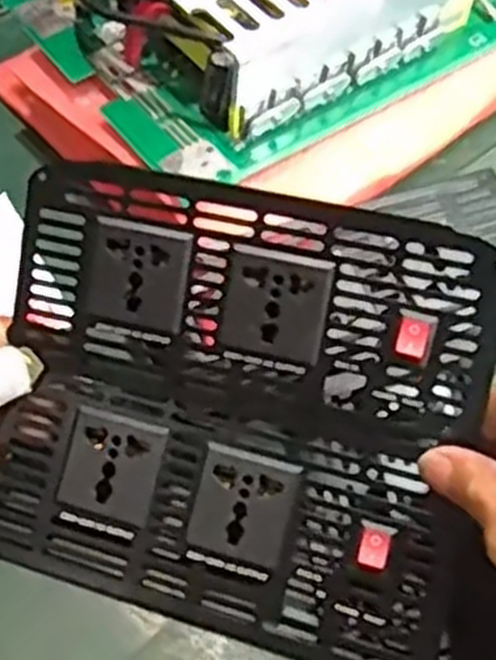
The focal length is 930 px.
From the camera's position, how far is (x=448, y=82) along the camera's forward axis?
49.5cm

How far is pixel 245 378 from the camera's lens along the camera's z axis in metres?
0.374

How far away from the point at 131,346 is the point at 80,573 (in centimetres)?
9.4

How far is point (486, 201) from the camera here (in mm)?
460

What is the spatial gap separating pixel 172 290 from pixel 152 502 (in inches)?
3.44

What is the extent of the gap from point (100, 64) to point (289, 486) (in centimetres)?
24.4

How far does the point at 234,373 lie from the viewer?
374 millimetres

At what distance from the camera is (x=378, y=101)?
48.2 centimetres

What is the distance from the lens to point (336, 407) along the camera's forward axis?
1.214ft

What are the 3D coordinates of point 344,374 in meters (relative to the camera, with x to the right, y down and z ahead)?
(0.037, 0.016, 0.366)

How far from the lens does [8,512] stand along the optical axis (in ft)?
1.276

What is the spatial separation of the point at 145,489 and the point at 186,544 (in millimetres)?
27

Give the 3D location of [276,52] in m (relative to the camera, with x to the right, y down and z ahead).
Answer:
(0.013, -0.130, 0.427)

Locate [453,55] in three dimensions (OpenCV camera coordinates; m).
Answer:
(0.111, -0.150, 0.502)

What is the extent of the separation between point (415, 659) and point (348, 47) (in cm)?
28.0

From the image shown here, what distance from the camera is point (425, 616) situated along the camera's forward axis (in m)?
0.375

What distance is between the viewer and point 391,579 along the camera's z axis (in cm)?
36.8

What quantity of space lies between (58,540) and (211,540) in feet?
0.210
